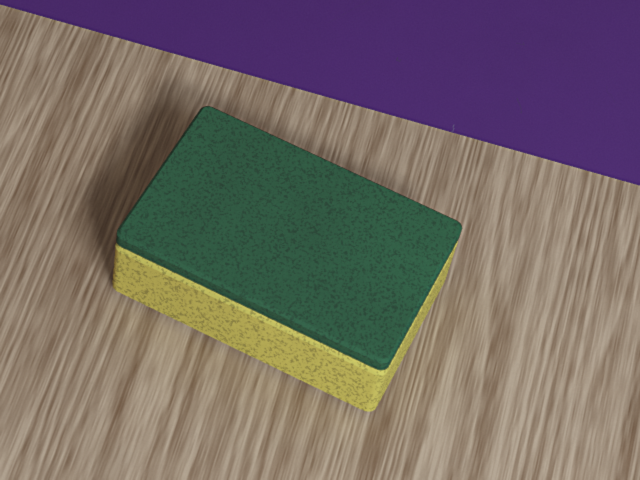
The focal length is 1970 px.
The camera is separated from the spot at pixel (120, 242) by 0.59 meters.
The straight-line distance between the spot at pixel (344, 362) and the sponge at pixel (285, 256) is 0.04 meters.
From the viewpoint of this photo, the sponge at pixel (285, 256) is 0.59 meters away.
